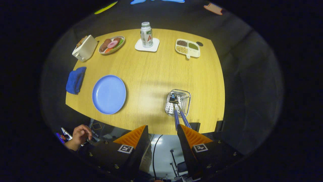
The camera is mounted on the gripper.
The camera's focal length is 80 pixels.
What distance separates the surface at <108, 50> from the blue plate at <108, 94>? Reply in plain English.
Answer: The 3D distance between the surface at <108, 50> and the blue plate at <108, 94> comes to 32.5 cm.
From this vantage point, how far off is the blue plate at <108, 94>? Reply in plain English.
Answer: Along the camera's viewing axis, the blue plate at <108, 94> is 34.3 cm out.
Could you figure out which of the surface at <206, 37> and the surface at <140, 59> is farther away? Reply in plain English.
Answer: For the surface at <206, 37> versus the surface at <140, 59>, the deeper object is the surface at <206, 37>.
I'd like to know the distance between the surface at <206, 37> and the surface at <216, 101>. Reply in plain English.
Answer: Measured point to point, the surface at <206, 37> and the surface at <216, 101> are 58.9 cm apart.
